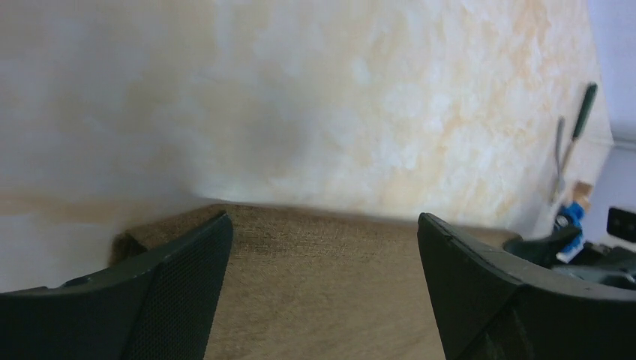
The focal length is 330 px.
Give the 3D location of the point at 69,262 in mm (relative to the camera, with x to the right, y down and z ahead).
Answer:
(-93, 30, 117)

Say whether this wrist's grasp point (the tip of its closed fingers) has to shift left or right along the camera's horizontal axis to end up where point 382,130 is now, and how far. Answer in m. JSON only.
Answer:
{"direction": "right", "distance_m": 0.038}

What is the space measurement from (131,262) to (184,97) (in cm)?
6.6

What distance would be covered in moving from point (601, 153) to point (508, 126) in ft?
1.804

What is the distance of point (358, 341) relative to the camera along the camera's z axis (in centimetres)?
26.2

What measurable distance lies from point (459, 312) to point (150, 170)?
122 millimetres

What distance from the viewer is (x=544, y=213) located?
0.528 meters

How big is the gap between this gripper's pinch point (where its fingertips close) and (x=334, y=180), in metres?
0.048

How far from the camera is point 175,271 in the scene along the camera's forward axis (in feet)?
0.310

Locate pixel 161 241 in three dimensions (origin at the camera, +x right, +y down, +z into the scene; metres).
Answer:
(-0.068, 0.026, 0.136)

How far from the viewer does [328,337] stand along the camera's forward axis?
0.762 ft

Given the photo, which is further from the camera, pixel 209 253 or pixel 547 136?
pixel 547 136

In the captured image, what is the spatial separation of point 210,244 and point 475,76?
24.3cm

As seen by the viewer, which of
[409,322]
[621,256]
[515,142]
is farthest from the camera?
[621,256]

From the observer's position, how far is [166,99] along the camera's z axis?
12.2cm

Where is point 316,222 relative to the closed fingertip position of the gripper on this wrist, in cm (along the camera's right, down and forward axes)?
(-0.4, 0.5, 4.1)

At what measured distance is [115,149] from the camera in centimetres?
11.6

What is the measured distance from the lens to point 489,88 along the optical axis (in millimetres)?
282

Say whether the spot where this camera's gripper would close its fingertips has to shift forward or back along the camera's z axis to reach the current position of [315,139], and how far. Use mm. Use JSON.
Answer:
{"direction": "forward", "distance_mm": 25}

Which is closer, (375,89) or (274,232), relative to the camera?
(274,232)

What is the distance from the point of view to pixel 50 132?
0.103 metres

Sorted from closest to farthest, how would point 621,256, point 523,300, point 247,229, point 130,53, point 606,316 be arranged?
point 606,316 → point 523,300 → point 130,53 → point 247,229 → point 621,256

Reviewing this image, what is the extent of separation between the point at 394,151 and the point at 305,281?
10.4 centimetres

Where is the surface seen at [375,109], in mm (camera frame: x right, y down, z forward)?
(32, -43, 197)

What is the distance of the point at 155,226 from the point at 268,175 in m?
0.055

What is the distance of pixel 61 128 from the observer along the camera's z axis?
0.343 ft

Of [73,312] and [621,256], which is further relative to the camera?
[621,256]
